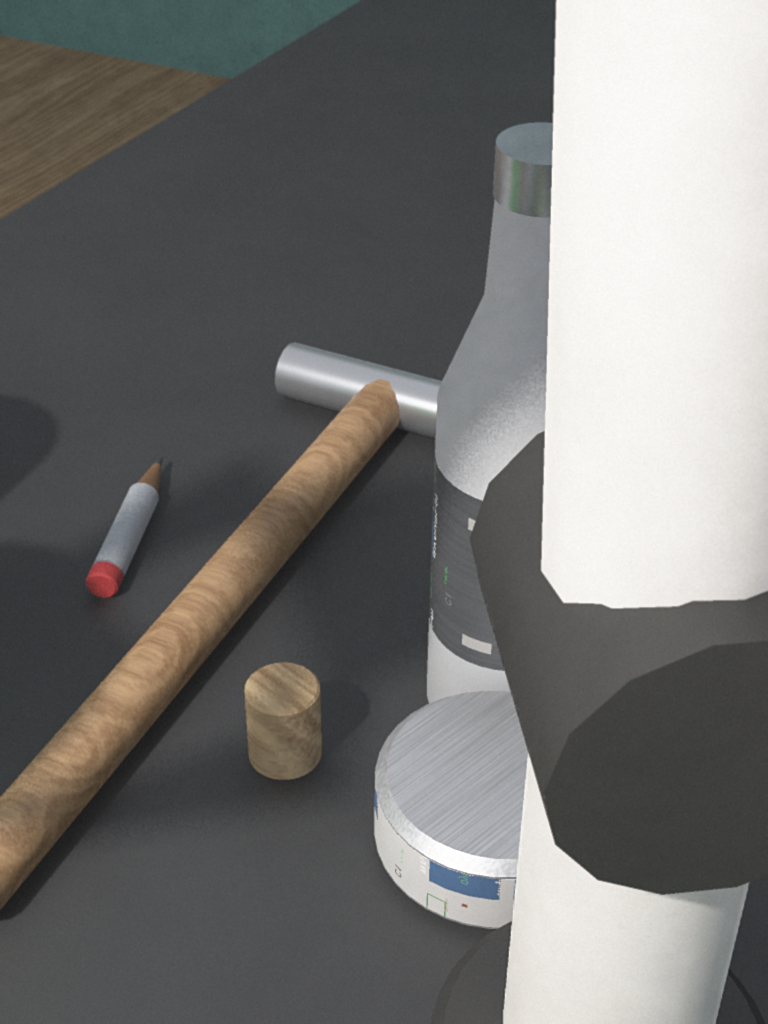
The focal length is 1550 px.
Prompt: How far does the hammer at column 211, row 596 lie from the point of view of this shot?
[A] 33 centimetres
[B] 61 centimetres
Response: [B]

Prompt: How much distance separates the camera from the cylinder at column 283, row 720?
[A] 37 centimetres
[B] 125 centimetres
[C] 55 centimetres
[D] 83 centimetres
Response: [C]

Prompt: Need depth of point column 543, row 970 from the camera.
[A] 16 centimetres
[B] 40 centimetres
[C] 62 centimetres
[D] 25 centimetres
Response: [B]

